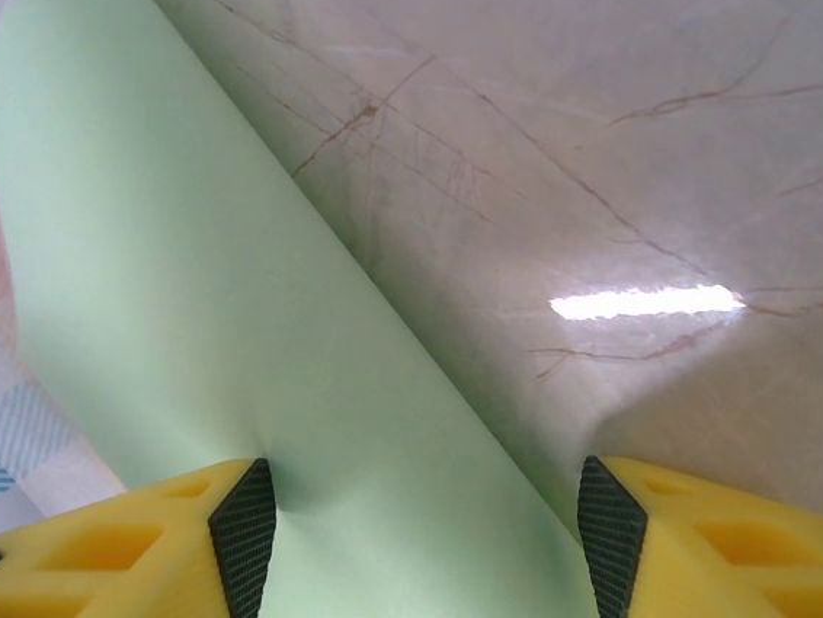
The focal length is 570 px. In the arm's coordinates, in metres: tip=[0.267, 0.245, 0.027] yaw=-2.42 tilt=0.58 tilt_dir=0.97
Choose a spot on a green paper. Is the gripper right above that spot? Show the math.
Green paper: at (201, 323)
Where the gripper would land: (435, 472)
Gap right in the image ≈ -0.045 m
Gap up in the image ≈ 0.017 m
Image right, in the arm's axes = (cos(yaw), sin(yaw)) = (cos(-2.42), sin(-2.42)) = (-0.751, -0.661)
Image up, in the arm's axes = (-sin(yaw), cos(yaw)) = (0.661, -0.751)
Move = gap right × image right + gap up × image up = -0.045 × (-0.751, -0.661) + 0.017 × (0.661, -0.751) = (0.045, 0.017) m
Goal = tip + move = (0.267, 0.245) + (0.045, 0.017) = (0.312, 0.262) m
Distance to move = √(0.045² + 0.017²) = 0.048 m
Lined up (within 0.02 m)? 0.048 ≥ 0.02, so no
